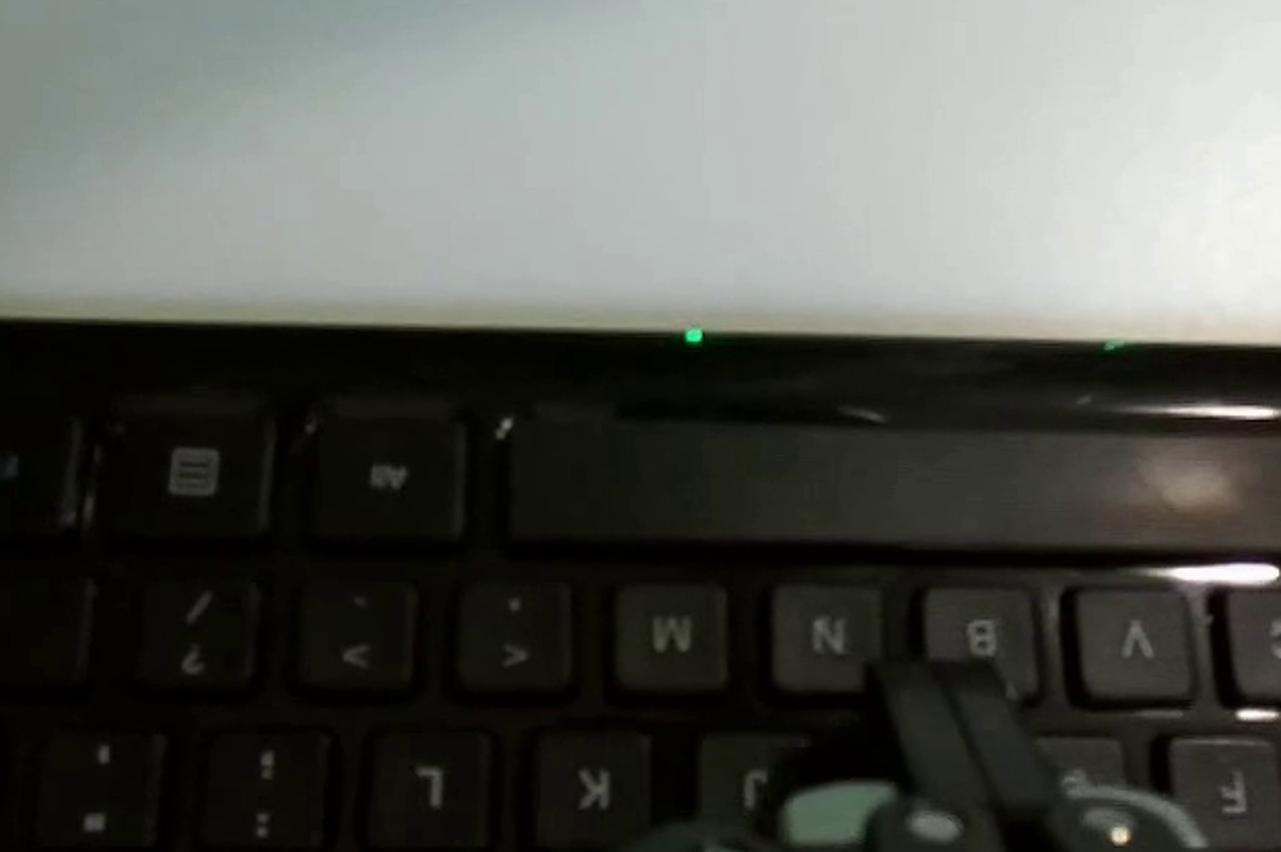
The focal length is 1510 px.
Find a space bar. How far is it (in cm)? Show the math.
Position in the image: (1226, 492)
Endpoints: (945, 550), (947, 430)
Apparent size = sqrt((947 - 945)^2 + (550 - 430)^2) = 120 px
Real size: about 1.6 cm
Depth = focal length * real size / apparent size = 1510 * 1.6 / 120 = 20.1 cm
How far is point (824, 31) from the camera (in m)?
0.229
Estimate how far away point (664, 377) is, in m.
0.197
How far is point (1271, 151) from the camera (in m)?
0.226
